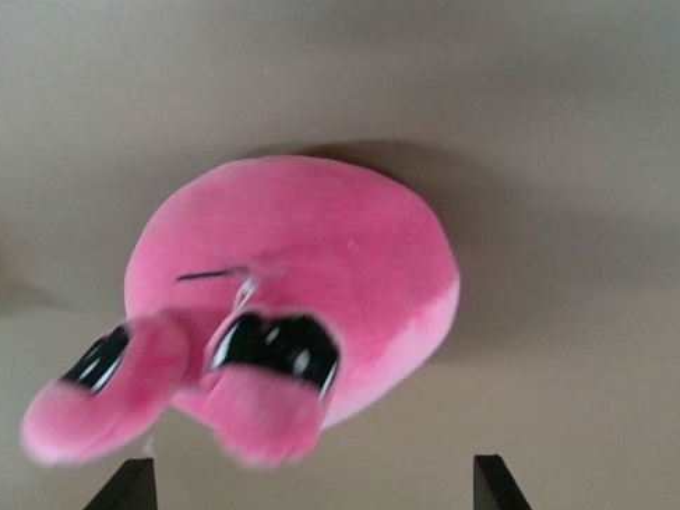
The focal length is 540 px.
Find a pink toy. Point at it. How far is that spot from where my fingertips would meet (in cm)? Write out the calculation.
Where the fingertips would meet: pixel (315, 466), depth ≈ 16.4 cm
Pink toy: pixel (334, 266), depth ≈ 24.1 cm
Ahead = object depth − fingertip depth = 24.1 − 16.4 = 7.7 cm
Right of the fingertips ≈ 0.3 cm
Down from the fingertips ≈ -6.1 cm
Total distance = √(ahead² + right² + down²) = √(7.7² + 0.3² + (-6.1)²) = 9.8 cm
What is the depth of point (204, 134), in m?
0.345
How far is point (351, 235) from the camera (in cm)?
25.2
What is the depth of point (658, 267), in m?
0.303
